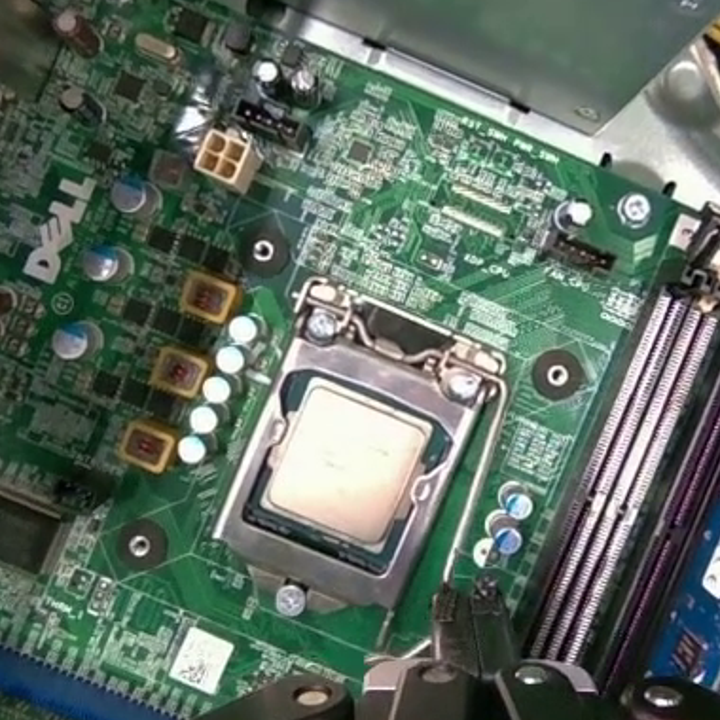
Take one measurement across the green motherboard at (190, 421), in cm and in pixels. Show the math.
Actual size ~ 15.9 cm
Edge pixels: (82, 679), (343, 61)
Size in pixels = sqrt((343 - 82)**2 + (679 - 61)**2) = 671 px
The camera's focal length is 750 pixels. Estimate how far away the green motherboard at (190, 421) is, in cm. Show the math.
Distance = focal length * actual size / size in pixels = 750 * 15.9 / 671 = 17.8 cm
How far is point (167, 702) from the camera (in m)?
0.177
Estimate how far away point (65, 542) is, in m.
0.176
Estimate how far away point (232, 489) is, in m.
0.172
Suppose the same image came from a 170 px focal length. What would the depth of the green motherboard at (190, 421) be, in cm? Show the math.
Distance = focal length * actual size / size in pixels = 170 * 15.9 / 671 = 4.0 cm
